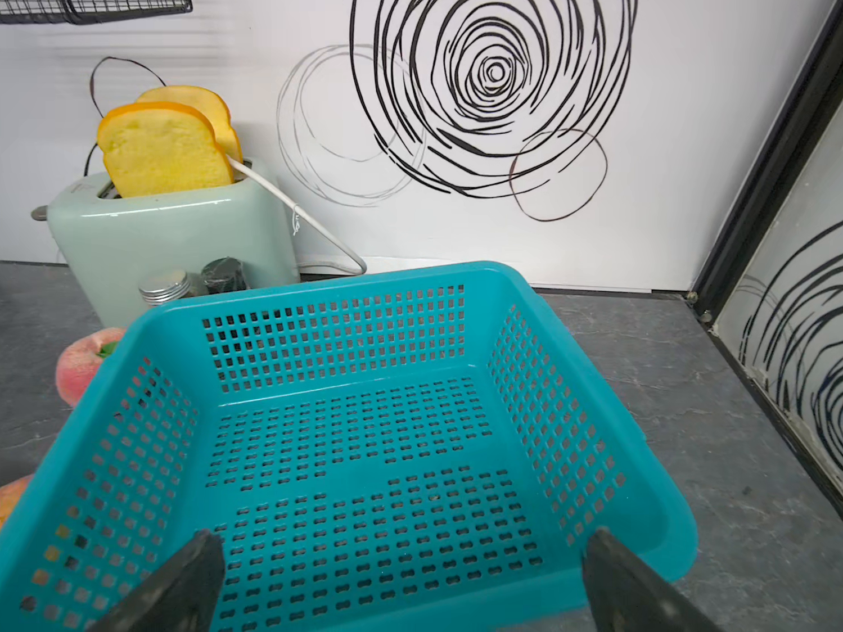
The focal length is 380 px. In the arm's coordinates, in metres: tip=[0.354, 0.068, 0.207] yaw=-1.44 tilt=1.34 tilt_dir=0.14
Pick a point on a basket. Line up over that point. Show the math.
Basket: pixel (387, 427)
Where the gripper would land: (419, 619)
Error right in the image ≈ -0.030 m
Error up in the image ≈ 0.157 m
Image right, in the arm's axes = (cos(yaw), sin(yaw)) = (cos(-1.44), sin(-1.44)) = (0.130, -0.991)
Image up, in the arm's axes = (-sin(yaw), cos(yaw)) = (0.991, 0.130)
Move = error right * image right + error up * image up = -0.030 * (0.130, -0.991) + 0.157 * (0.991, 0.130) = (0.152, 0.050) m
New position = tip + move = (0.354, 0.068) + (0.152, 0.050) = (0.506, 0.118) m
Distance to move = sqrt(0.152^2 + 0.050^2) = 0.160 m
Lined up before moving (within 0.02 m)? 0.160 >= 0.02, so no
